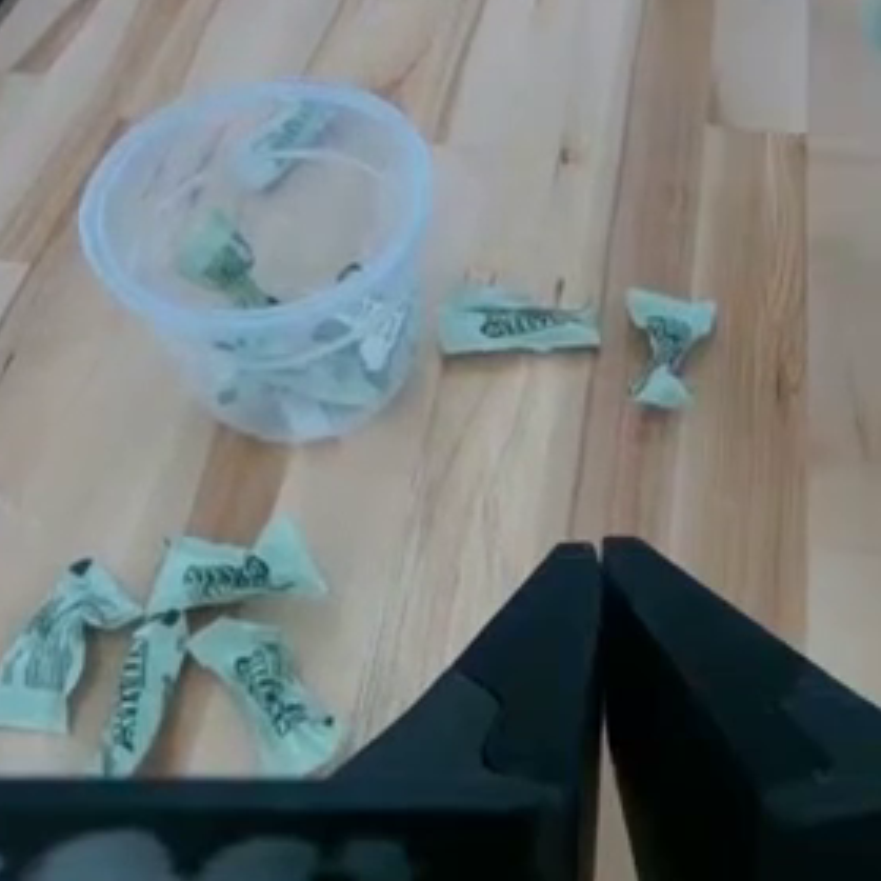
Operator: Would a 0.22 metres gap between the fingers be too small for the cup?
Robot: nope
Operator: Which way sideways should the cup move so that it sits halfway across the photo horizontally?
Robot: right
